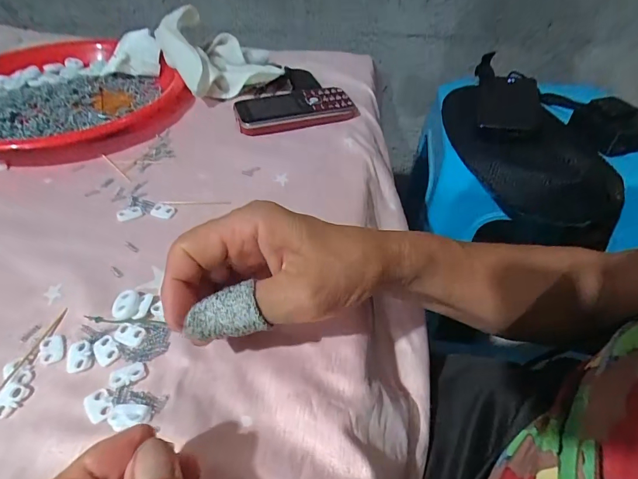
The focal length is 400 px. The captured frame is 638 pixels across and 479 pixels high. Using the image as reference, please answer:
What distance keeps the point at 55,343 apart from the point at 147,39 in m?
0.36

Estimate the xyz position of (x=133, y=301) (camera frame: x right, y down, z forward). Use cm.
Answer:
(-11.9, 4.0, 25.5)

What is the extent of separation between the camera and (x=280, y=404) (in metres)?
0.21

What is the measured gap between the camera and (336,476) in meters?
0.19

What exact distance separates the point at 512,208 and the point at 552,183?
5.0cm

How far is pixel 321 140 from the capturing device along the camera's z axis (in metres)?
0.39

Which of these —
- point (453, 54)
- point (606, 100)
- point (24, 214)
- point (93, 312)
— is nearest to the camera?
point (93, 312)

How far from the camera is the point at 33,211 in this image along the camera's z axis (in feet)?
1.04

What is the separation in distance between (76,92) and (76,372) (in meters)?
0.34

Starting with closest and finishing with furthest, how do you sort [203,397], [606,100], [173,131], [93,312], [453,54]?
1. [203,397]
2. [93,312]
3. [173,131]
4. [606,100]
5. [453,54]

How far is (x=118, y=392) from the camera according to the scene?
0.22 m

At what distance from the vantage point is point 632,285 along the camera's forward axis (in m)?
0.29

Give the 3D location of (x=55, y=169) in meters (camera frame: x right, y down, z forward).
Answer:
(-0.236, -0.062, 0.355)

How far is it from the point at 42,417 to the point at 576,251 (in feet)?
1.21

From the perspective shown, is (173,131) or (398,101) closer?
(173,131)

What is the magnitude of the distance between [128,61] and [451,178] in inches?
16.44

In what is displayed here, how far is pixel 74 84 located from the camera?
451 millimetres

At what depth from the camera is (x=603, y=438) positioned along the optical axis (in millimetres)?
170

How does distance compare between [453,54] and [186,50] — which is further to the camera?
[453,54]

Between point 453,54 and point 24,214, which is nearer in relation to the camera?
point 24,214

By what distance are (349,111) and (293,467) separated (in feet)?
1.10

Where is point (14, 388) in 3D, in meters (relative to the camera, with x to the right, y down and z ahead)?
(-0.166, 0.081, 0.216)

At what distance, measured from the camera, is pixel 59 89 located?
442mm
